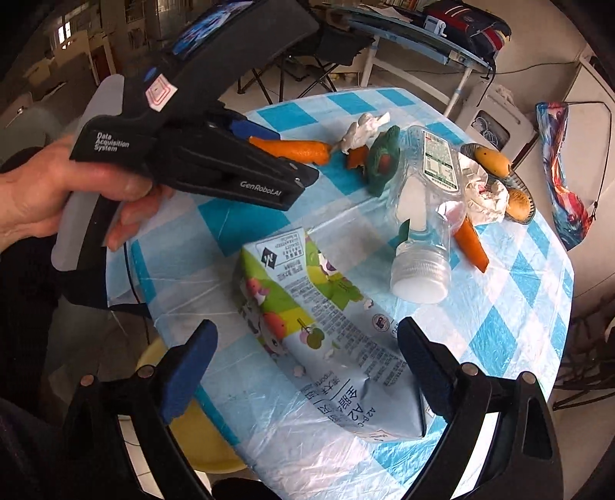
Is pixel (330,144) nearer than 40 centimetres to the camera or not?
Yes.
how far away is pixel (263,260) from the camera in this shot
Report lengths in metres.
0.126 metres.
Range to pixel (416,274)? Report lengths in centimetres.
12.5 centimetres.
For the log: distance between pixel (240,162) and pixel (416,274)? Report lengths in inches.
4.3 inches.
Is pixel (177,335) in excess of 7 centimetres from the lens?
Yes.
